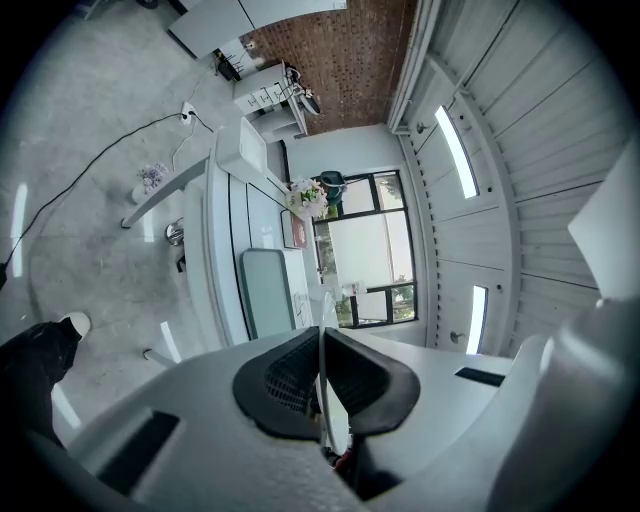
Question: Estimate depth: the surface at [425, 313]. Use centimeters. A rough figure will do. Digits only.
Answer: 290

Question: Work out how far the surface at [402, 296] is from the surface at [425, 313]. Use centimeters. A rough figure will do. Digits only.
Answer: 67

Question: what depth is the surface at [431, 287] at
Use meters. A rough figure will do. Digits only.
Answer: 2.72

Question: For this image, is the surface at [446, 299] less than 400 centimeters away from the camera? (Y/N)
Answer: Y

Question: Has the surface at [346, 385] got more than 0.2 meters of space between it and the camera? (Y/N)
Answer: N

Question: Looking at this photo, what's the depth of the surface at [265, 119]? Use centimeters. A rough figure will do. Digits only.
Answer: 206

